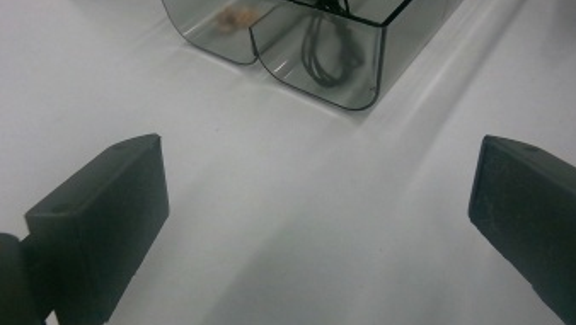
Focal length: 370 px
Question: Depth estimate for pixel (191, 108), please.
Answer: about 6.6 inches

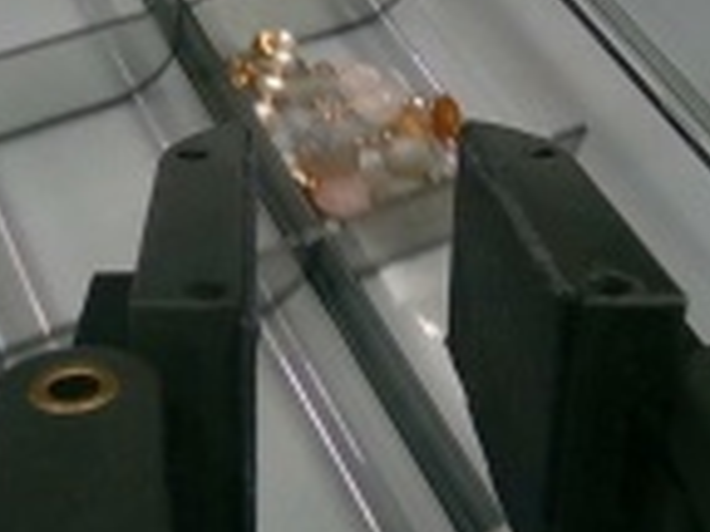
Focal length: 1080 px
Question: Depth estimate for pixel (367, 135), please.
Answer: about 8.6 inches

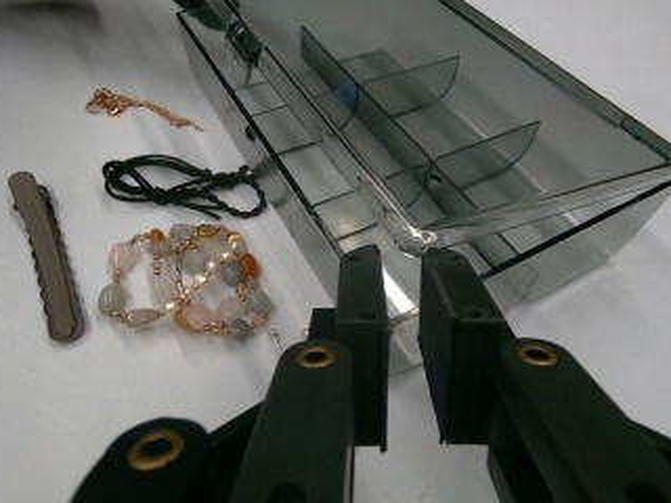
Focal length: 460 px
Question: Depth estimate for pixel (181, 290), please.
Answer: about 6.4 inches

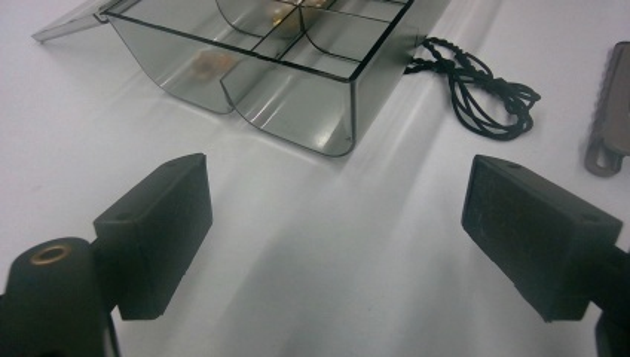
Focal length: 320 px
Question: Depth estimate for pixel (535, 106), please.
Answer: about 5.5 inches

